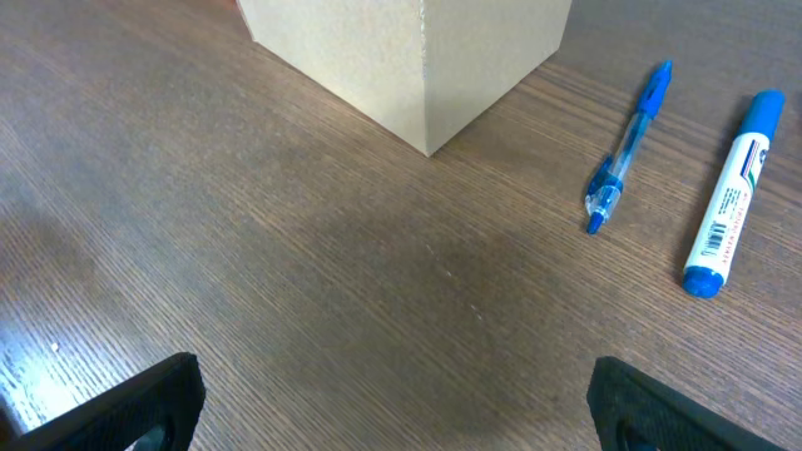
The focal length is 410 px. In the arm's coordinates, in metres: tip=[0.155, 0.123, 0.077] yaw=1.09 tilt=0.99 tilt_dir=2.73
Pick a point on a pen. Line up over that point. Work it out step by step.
Pen: pixel (605, 188)
Where the gripper would land: (418, 419)
Offset right in the picture ≈ 0.101 m
Offset up in the picture ≈ 0.109 m
Picture right, in the arm's axes = (cos(yaw), sin(yaw)) = (cos(1.09), sin(1.09)) = (0.462, 0.887)
Picture up, in the arm's axes = (-sin(yaw), cos(yaw)) = (-0.887, 0.462)
Move = offset right × picture right + offset up × picture up = 0.101 × (0.462, 0.887) + 0.109 × (-0.887, 0.462) = (-0.050, 0.140) m
New position = tip + move = (0.155, 0.123) + (-0.050, 0.140) = (0.105, 0.263) m
Length of the move = √((-0.050)² + 0.140²) = 0.149 m
Lined up already (within 0.02 m)? 0.149 ≥ 0.02, so no
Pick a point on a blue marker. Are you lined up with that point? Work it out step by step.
Blue marker: pixel (708, 263)
Where the gripper would land: (418, 419)
Offset right in the picture ≈ 0.131 m
Offset up in the picture ≈ 0.060 m
Picture right, in the arm's axes = (cos(yaw), sin(yaw)) = (cos(1.09), sin(1.09)) = (0.462, 0.887)
Picture up, in the arm's axes = (-sin(yaw), cos(yaw)) = (-0.887, 0.462)
Move = offset right × picture right + offset up × picture up = 0.131 × (0.462, 0.887) + 0.060 × (-0.887, 0.462) = (0.007, 0.144) m
New position = tip + move = (0.155, 0.123) + (0.007, 0.144) = (0.162, 0.267) m
Length of the move = √(0.007² + 0.144²) = 0.144 m
Lined up (within 0.02 m)? 0.144 ≥ 0.02, so no
